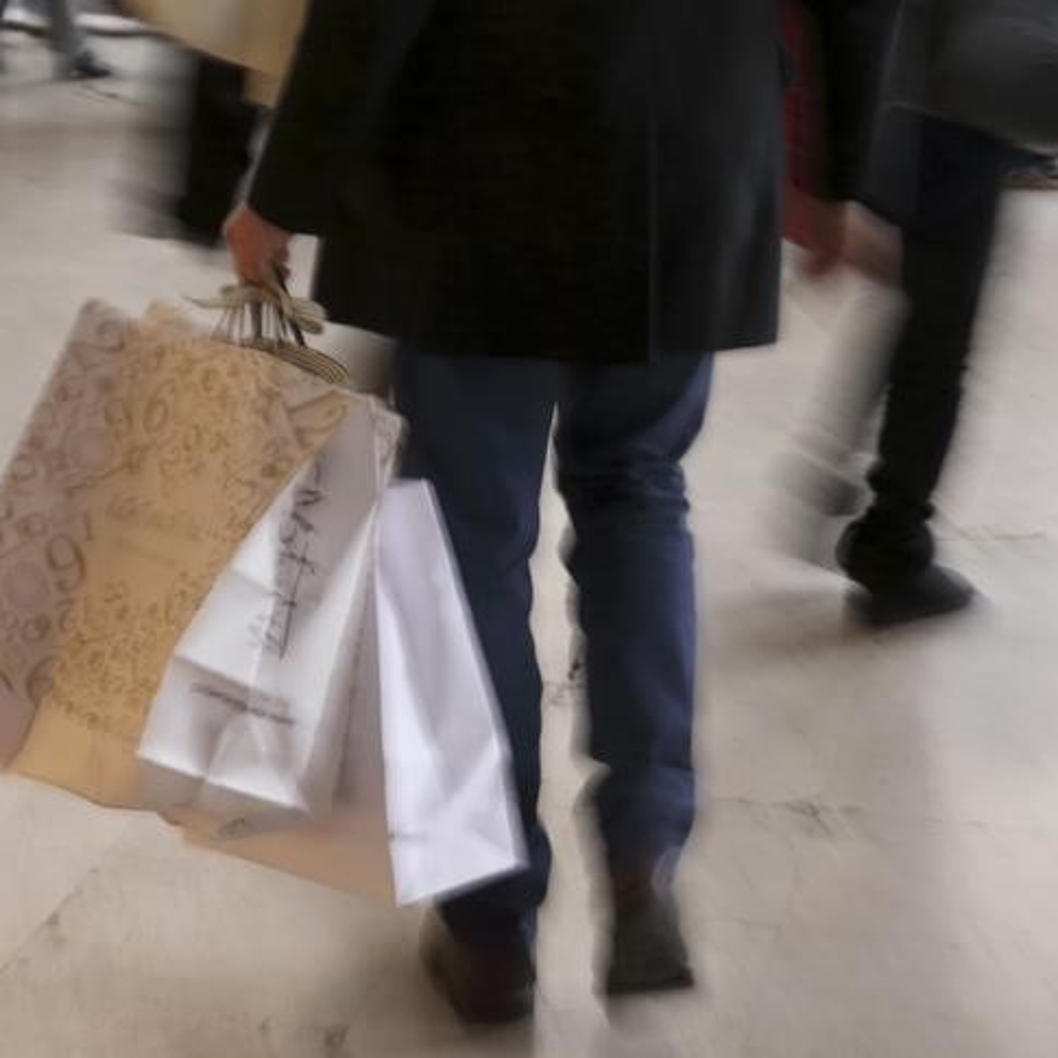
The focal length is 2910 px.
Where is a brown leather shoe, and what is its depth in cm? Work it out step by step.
Position in the image: (646, 934)
Opposite edges: (640, 867), (648, 991)
Size in pixels = √((648 − 640)² + (991 − 867)²) = 124 px
Actual size ≈ 10.7 cm
Distance from the camera = focal length × actual size ÷ size in pixels = 2910 × 10.7 ÷ 124 = 251.1 cm
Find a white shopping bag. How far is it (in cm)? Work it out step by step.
Position in the image: (278, 646)
Opposite edges: (208, 816), (374, 402)
Size in pixels = √((374 − 208)² + (816 − 402)²) = 446 px
Actual size ≈ 33.5 cm
Distance from the camera = focal length × actual size ÷ size in pixels = 2910 × 33.5 ÷ 446 = 218.6 cm
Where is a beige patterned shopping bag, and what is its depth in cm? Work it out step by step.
Position in the image: (114, 539)
Opposite edges: (1, 766), (219, 343)
Size in pixels = √((219 − 1)² + (766 − 343)²) = 476 px
Actual size ≈ 36.9 cm
Distance from the camera = focal length × actual size ÷ size in pixels = 2910 × 36.9 ÷ 476 = 225.6 cm
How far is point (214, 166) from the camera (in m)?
2.263
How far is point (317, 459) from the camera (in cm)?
217.8
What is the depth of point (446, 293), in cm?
219.7
